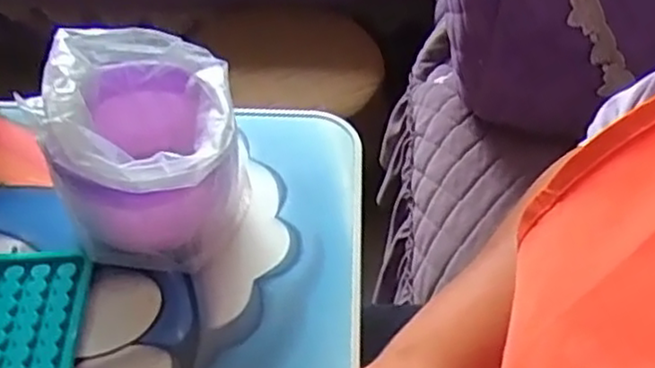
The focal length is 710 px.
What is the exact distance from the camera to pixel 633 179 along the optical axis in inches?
8.67

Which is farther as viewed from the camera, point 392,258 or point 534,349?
point 392,258

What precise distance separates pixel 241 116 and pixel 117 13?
0.658 meters

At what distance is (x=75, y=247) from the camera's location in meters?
0.481

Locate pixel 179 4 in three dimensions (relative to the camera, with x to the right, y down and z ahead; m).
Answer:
(-0.219, -0.268, 1.088)

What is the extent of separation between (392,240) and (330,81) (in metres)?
0.318

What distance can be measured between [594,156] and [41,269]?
14.38 inches

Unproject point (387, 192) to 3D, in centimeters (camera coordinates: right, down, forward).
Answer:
(6.5, 0.9, 76.4)

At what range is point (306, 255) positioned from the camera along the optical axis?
491mm

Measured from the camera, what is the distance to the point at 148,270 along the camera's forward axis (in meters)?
0.469

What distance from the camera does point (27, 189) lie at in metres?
0.528

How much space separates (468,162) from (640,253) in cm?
43.7

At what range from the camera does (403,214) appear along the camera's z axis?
2.253ft

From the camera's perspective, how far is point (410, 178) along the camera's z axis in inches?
27.13

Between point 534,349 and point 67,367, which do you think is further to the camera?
point 67,367

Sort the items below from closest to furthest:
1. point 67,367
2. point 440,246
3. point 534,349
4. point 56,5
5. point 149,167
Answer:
point 534,349 → point 149,167 → point 67,367 → point 440,246 → point 56,5

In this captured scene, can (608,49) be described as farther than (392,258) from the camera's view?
No

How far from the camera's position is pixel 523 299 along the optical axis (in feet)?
0.834

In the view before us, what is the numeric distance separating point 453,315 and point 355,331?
16.9cm

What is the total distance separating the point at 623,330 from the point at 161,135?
1.258 feet

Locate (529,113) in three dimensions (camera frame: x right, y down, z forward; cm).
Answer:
(17.1, -6.0, 57.9)

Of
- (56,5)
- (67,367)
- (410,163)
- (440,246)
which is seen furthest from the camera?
(56,5)

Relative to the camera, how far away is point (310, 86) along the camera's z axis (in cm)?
96.2
